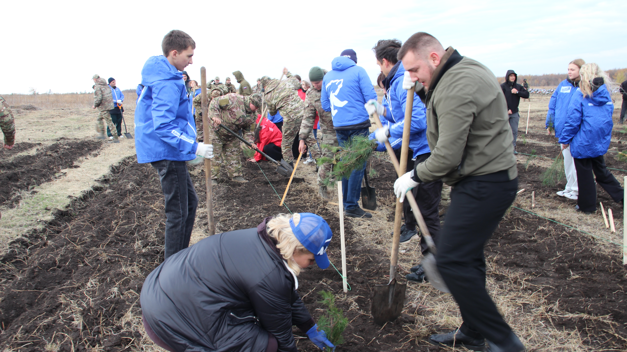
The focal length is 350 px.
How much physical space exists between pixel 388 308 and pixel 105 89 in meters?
12.2

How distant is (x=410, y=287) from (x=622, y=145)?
33.0ft

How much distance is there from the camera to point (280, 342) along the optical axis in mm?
2080

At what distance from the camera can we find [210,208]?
324 cm

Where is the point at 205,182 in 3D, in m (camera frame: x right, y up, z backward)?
(-2.30, -0.13, -7.38)

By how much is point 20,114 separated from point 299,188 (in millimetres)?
21878

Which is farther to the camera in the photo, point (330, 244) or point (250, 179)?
point (250, 179)

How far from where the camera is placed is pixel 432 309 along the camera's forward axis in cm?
298

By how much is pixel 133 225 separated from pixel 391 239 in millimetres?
3555

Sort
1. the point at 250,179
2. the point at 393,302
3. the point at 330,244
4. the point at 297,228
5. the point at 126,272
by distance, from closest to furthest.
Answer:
1. the point at 297,228
2. the point at 393,302
3. the point at 126,272
4. the point at 330,244
5. the point at 250,179

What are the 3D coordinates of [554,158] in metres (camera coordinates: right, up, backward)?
(5.82, 0.43, -8.39)

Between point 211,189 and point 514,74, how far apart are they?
879 cm

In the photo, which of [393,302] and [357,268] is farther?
[357,268]

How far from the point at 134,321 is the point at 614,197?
20.2ft

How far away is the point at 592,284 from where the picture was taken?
326 cm

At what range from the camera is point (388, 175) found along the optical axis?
287 inches

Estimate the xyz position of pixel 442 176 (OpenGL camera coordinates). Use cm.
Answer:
(78, 0, -212)

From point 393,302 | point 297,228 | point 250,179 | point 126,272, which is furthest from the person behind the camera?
point 250,179

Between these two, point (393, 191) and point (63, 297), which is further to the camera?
point (393, 191)

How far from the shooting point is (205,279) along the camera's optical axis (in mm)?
1901

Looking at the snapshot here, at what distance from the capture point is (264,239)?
1.97 m

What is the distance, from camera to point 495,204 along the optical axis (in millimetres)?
2010

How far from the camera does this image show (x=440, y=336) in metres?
2.59
